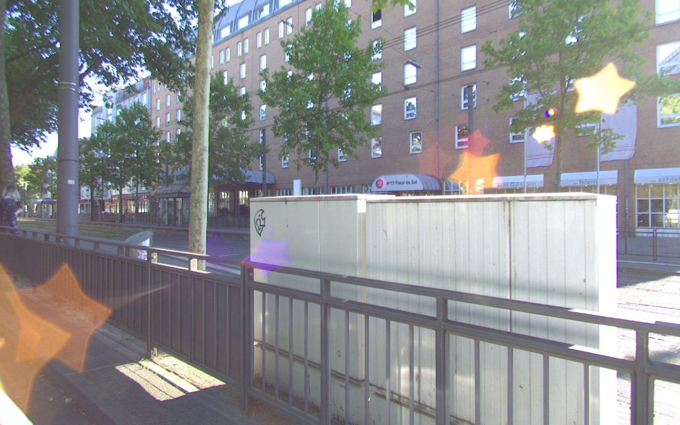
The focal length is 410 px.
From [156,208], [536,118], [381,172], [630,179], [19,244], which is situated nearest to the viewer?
[19,244]

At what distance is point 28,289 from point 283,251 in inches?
390

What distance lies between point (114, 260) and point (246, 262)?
138 inches

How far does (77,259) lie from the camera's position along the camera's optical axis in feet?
16.1

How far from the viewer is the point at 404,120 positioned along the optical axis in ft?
109

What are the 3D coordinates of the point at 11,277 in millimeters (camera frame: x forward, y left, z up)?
(7881, 6591, -1264)

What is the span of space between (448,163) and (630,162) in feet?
35.8

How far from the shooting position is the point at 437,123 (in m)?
31.1

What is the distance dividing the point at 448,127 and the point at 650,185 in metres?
12.6

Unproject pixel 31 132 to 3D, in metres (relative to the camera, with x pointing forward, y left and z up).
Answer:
(38.90, 30.77, 7.73)

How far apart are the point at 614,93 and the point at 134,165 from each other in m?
37.8

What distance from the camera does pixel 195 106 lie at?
4147mm

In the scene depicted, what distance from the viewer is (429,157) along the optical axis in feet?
104

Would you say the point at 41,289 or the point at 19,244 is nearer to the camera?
the point at 41,289

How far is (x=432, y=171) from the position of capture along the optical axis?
31489 millimetres

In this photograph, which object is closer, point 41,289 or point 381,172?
point 41,289

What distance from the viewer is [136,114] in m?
38.7

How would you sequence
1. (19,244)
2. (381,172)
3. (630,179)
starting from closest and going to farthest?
(19,244) < (630,179) < (381,172)

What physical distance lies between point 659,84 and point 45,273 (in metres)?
15.3

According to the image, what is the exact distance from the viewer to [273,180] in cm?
4372

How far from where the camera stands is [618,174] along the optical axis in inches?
940

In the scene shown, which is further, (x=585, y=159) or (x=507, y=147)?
(x=507, y=147)

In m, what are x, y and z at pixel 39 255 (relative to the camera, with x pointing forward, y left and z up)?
(6.13, 4.68, -0.65)
